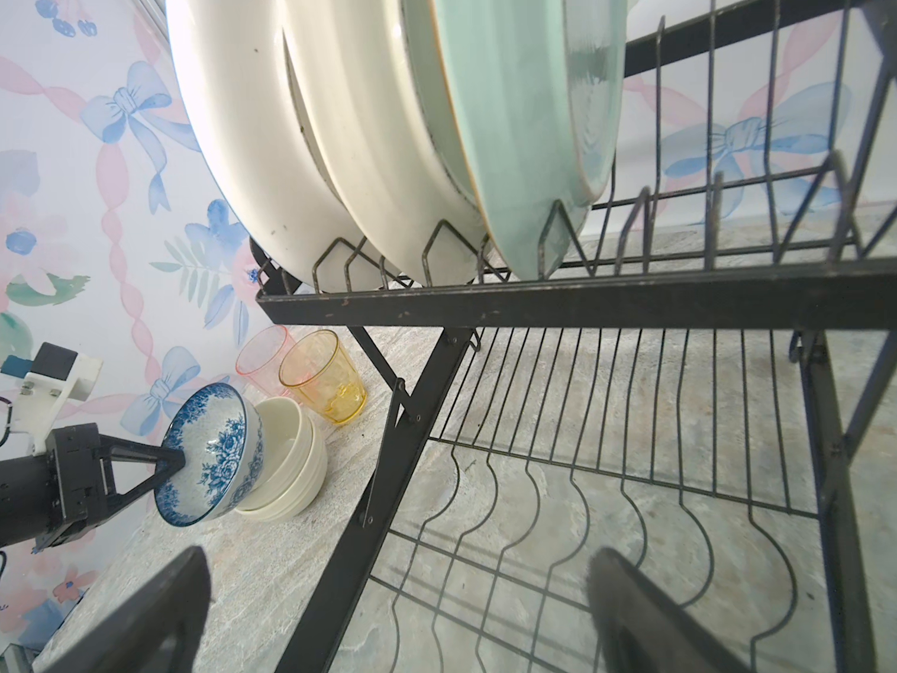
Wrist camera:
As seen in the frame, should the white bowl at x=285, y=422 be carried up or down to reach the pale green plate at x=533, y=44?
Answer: up
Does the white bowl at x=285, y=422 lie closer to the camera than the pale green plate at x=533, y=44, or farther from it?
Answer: farther
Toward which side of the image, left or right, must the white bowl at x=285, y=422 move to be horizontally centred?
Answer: right
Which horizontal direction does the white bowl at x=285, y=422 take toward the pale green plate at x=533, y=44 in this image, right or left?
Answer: right
